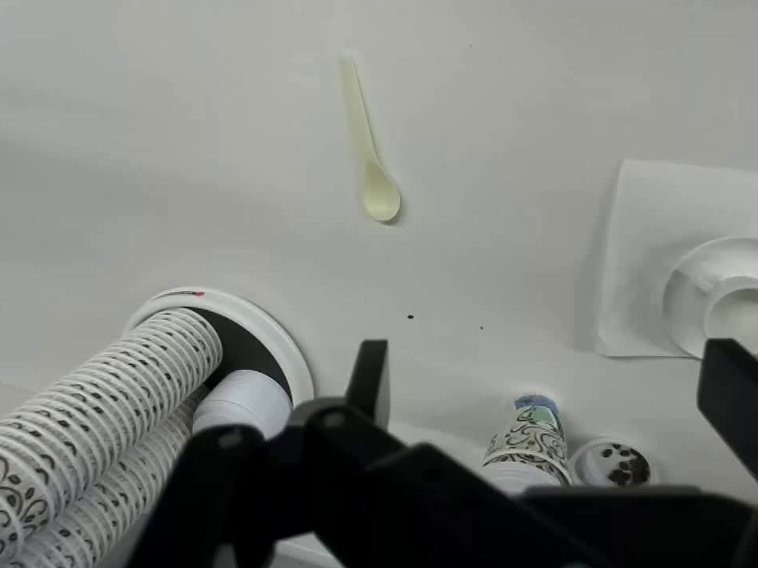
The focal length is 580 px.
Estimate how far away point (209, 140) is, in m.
0.563
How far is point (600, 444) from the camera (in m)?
0.600
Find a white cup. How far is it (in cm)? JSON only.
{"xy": [248, 399], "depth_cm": 59.9}
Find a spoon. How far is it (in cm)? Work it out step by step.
Location: (382, 201)
Opposite edges: (354, 62), (386, 222)
Apparent span = √((386 − 354)² + (222 − 62)²) = 163 px
Real span ≈ 14.3 cm
Depth = focal length × real span / apparent span = 580 × 14.3 / 163 = 50.9 cm
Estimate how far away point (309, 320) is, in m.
0.620
